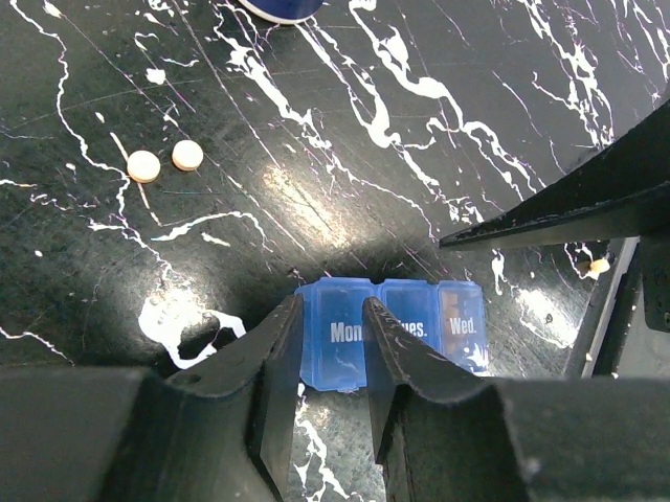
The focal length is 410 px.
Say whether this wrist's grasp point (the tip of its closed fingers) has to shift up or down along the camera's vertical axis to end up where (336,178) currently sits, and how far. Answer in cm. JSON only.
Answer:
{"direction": "up", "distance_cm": 5.3}

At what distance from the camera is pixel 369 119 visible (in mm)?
196

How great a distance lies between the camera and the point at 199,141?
15.4cm

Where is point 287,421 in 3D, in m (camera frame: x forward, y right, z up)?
(0.102, -0.012, -0.042)

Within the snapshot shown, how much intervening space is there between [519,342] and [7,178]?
0.779 feet

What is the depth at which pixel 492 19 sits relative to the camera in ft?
0.844

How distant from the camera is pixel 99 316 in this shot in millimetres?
130

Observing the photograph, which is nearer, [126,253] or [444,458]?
[444,458]

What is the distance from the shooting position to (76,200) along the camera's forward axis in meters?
0.131

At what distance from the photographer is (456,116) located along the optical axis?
22.7 centimetres

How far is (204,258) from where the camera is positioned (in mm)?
149

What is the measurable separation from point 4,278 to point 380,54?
0.603ft

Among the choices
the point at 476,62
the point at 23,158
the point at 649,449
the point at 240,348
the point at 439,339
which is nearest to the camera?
the point at 649,449

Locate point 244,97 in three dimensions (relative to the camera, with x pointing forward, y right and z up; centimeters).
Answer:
(16.6, -3.8, 6.4)

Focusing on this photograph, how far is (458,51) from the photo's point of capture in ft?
0.773

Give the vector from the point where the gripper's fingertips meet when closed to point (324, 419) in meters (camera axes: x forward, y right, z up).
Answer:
(0.013, -0.003, -0.046)

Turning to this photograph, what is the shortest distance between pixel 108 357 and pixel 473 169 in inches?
7.72

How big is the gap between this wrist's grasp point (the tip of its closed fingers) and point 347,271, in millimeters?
31

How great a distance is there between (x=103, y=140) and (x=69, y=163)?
1.3cm

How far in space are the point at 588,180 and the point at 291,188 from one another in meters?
0.107

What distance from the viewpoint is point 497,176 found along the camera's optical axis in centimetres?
23.7

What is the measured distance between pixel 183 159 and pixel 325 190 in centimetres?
6.0

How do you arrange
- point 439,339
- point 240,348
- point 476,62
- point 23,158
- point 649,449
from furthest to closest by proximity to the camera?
point 476,62 > point 439,339 > point 23,158 > point 240,348 > point 649,449

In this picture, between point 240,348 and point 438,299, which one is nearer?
point 240,348

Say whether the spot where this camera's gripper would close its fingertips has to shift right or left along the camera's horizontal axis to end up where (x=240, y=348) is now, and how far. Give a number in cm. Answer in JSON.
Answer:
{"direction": "left", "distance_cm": 2.0}

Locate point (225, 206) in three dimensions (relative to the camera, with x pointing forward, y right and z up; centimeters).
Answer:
(15.5, -4.2, 1.8)

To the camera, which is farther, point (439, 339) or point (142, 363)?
point (439, 339)
